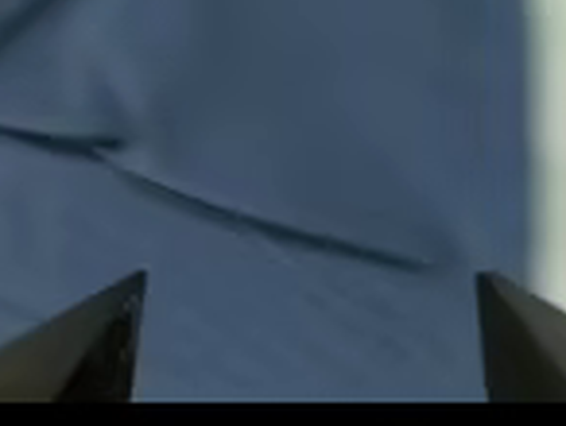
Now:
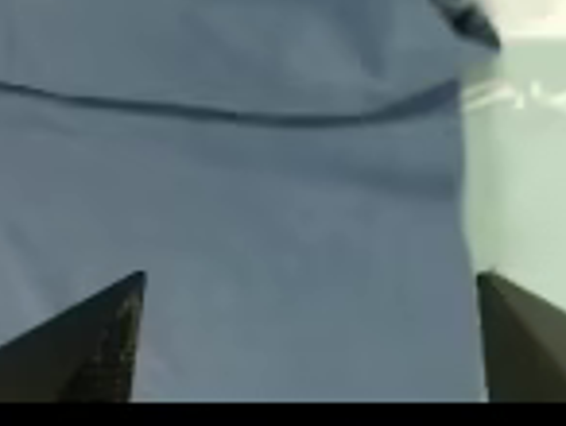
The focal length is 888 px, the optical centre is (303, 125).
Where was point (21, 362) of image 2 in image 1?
on the gripper
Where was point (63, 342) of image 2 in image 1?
on the gripper
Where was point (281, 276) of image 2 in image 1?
out of view
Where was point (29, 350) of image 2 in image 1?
on the gripper
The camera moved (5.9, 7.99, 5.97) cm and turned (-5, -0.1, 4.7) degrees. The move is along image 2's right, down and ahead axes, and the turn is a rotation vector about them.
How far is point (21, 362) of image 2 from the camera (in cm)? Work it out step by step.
Same point in image 1: it moves with the camera, so can't triangulate
Depth by eye ≈ 14.4 cm
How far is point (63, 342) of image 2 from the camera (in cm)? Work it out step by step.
Same point in image 1: it moves with the camera, so can't triangulate
Depth by eye ≈ 15.3 cm
